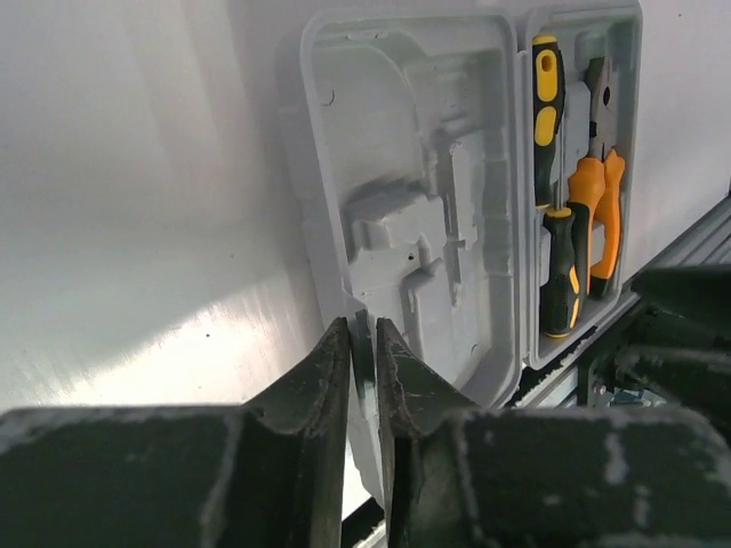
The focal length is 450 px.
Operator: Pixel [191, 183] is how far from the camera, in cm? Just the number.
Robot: 14.0
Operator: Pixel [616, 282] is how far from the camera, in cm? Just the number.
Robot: 31.9
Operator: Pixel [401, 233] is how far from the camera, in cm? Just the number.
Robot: 17.8
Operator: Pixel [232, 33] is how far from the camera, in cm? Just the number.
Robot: 13.8
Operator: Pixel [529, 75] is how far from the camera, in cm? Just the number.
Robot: 20.5
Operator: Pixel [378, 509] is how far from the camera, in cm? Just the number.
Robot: 25.1
